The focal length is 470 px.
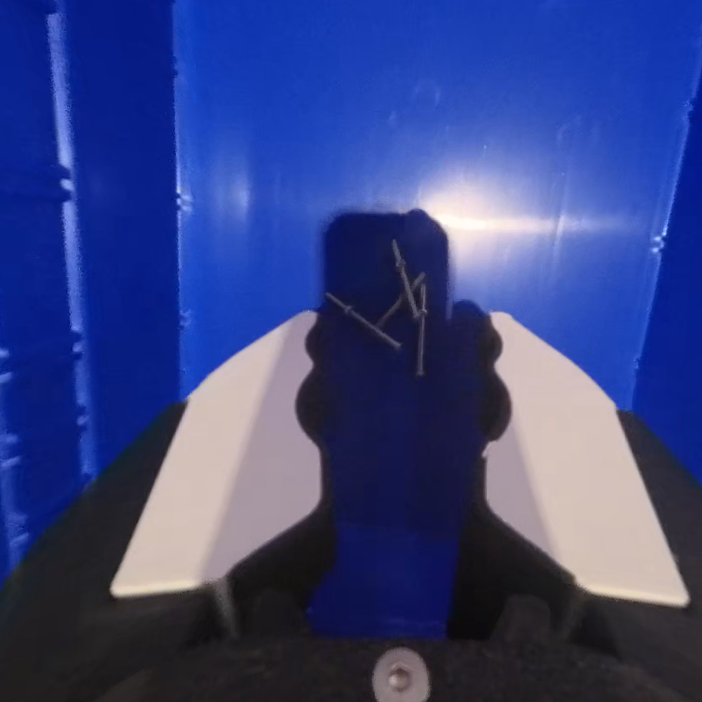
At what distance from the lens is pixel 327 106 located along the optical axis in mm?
173

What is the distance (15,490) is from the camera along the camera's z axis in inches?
5.47

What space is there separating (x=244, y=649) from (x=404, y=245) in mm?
148

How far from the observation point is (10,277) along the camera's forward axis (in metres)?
0.131

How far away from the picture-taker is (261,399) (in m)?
0.096

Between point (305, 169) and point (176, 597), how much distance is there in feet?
0.499

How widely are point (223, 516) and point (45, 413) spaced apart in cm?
9.8

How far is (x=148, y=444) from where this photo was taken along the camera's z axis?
0.087 m

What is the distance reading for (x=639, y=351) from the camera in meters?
0.172

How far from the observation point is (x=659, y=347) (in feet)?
0.527

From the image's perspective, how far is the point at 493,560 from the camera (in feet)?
0.227

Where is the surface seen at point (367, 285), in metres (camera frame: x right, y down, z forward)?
(0.009, -0.025, 0.184)

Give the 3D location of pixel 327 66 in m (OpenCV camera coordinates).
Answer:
(-0.006, -0.101, 0.170)

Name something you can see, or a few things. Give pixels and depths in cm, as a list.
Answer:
- bin floor (420, 32): 16.2 cm
